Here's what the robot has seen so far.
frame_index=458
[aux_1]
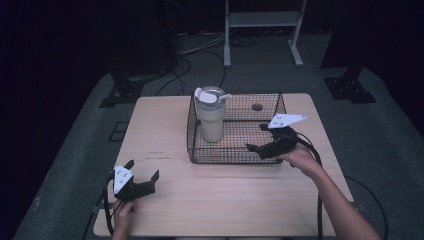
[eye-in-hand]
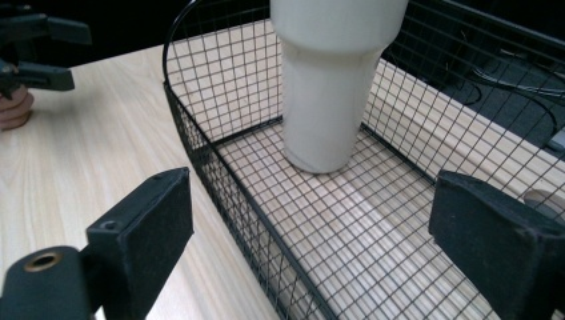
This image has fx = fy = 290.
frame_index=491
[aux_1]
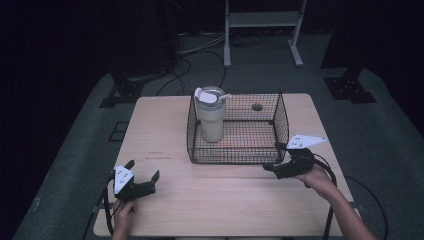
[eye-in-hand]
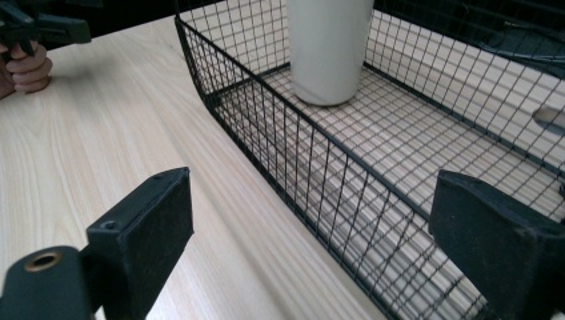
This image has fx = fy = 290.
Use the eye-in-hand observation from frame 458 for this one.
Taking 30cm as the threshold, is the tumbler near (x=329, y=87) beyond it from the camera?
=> No.
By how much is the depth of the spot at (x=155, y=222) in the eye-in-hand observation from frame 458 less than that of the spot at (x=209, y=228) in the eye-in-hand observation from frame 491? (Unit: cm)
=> 16.1cm.
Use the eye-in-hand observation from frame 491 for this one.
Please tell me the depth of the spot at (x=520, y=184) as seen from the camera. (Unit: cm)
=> 24.8cm.
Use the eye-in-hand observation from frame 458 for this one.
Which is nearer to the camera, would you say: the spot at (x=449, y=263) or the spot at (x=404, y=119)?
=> The spot at (x=449, y=263).
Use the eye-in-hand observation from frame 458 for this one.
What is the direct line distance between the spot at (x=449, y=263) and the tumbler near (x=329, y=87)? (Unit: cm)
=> 18.6cm.
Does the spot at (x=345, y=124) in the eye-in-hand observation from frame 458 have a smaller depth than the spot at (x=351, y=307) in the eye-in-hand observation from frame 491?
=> No.
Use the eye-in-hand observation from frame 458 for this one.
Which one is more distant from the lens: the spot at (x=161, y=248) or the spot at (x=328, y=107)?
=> The spot at (x=328, y=107).
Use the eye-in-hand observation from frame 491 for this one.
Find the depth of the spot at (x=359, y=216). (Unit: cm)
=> 23.4cm.
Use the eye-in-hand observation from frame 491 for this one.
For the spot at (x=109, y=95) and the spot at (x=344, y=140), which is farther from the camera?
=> The spot at (x=109, y=95).
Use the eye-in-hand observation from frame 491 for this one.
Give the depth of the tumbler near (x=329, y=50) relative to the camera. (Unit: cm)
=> 27.0cm.
